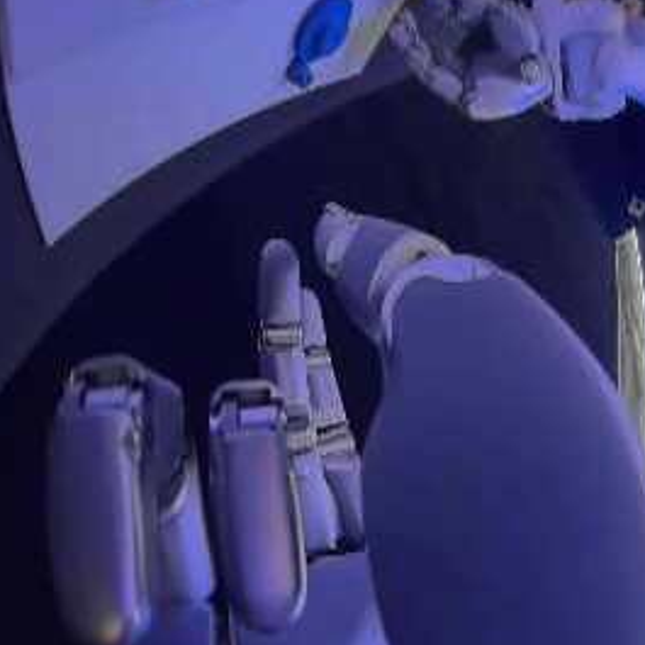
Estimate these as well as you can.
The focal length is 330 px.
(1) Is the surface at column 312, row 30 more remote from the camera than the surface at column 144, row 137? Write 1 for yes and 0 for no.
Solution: 1
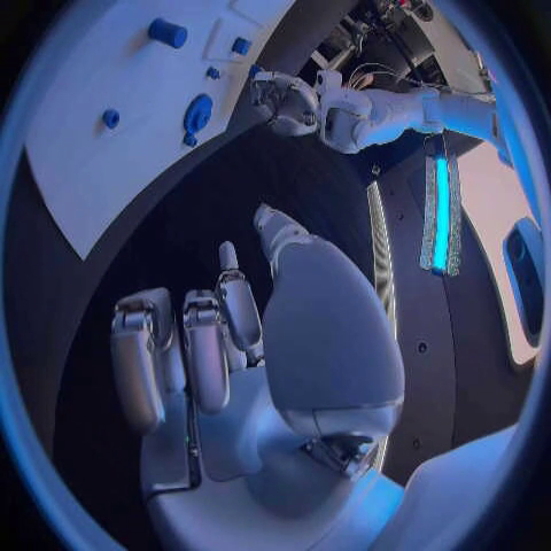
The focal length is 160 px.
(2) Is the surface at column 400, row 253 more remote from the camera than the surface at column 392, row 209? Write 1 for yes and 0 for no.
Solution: 0
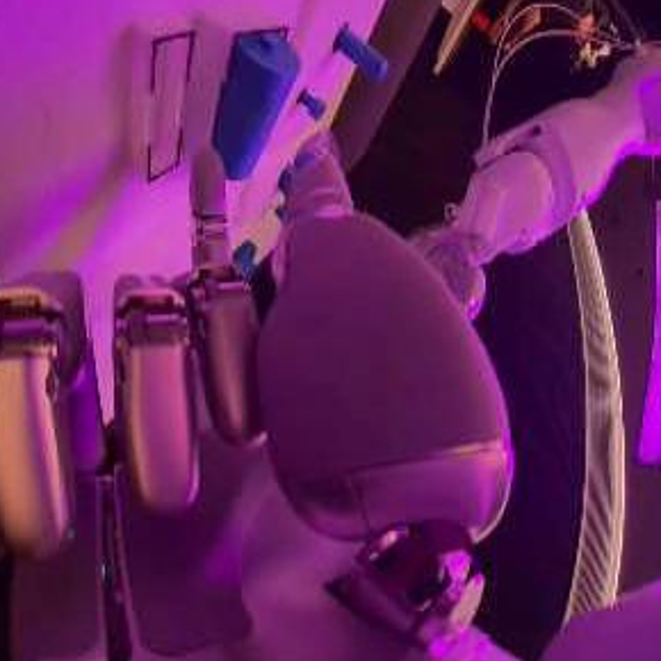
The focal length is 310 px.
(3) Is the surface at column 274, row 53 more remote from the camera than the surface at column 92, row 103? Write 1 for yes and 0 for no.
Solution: 1
